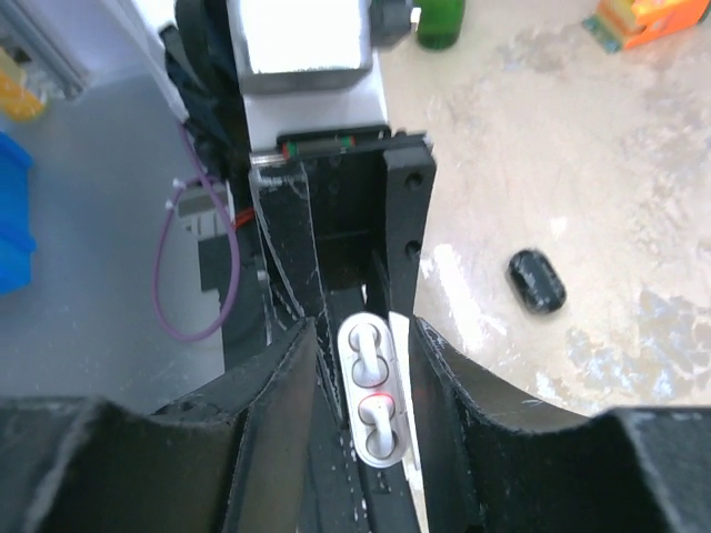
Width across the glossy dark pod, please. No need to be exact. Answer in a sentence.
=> A gripper closing on the glossy dark pod needs an opening of about 4 cm.
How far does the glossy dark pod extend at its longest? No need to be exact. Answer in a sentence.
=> In the real world, the longest dimension of the glossy dark pod is about 6 cm.
